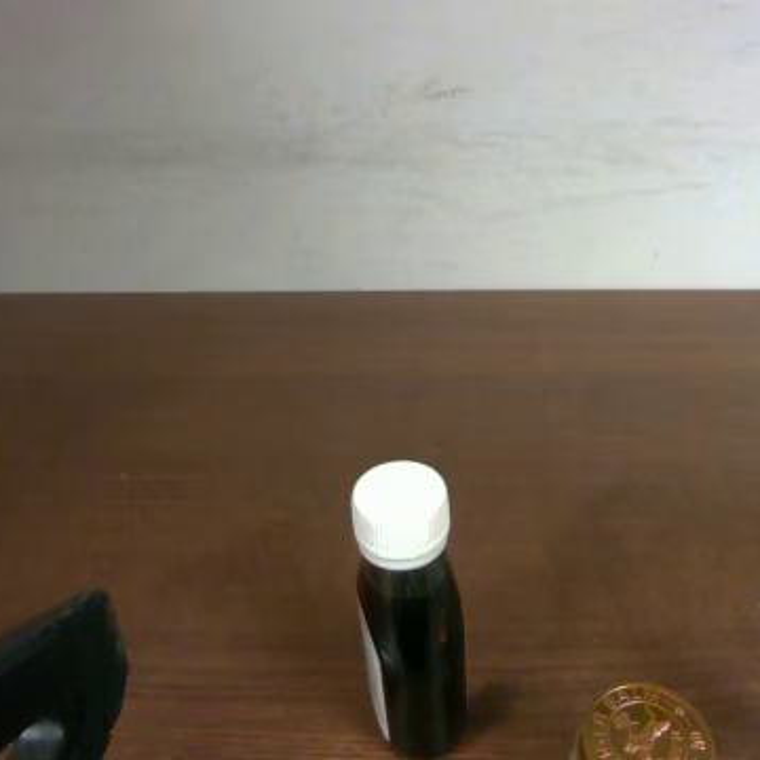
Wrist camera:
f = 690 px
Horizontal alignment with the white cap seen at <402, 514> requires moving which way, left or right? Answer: Left.
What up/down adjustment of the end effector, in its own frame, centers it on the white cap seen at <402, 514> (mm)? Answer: Down by 52 mm.
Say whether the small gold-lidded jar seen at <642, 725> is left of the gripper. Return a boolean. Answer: False
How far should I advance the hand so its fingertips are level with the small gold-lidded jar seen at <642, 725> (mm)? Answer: 68 mm.
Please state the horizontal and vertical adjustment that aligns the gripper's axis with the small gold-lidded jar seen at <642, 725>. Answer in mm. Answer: Right by 56 mm; down by 111 mm.
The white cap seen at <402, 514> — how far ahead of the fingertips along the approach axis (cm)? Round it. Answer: 9 cm.
